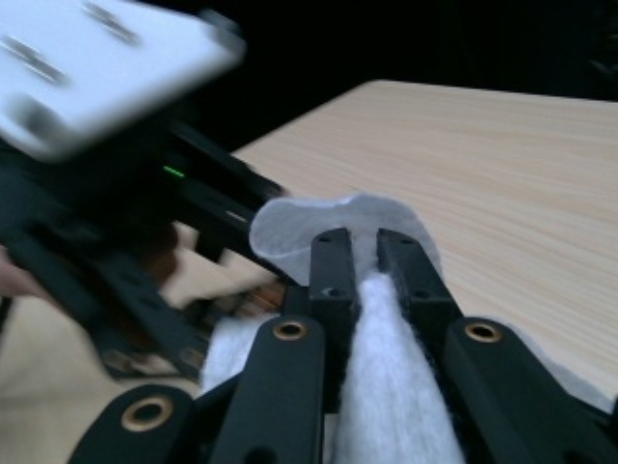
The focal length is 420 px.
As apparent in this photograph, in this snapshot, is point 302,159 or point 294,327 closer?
point 294,327

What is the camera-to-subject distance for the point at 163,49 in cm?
10.1

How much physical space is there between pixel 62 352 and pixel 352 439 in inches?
13.39

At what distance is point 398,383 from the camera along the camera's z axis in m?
0.066

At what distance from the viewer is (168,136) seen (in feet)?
0.473

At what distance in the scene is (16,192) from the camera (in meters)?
0.131

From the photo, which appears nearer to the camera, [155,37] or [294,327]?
[294,327]

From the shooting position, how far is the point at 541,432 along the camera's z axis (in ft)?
0.162

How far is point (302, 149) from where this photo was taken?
524mm

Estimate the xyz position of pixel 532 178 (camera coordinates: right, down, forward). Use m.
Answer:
(0.192, -0.046, 0.354)

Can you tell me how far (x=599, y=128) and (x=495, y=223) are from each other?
17.6 cm

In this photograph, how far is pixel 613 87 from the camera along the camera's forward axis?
1558mm

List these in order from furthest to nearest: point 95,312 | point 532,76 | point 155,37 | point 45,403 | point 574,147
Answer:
point 532,76
point 574,147
point 45,403
point 95,312
point 155,37

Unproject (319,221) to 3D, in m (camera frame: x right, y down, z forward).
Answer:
(0.003, -0.003, 0.117)

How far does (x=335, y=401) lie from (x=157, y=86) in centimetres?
7.8

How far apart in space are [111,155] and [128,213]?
0.069ft

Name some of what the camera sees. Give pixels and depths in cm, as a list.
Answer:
- white wipe (375, 385): 6.7 cm

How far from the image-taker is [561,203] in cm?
31.9
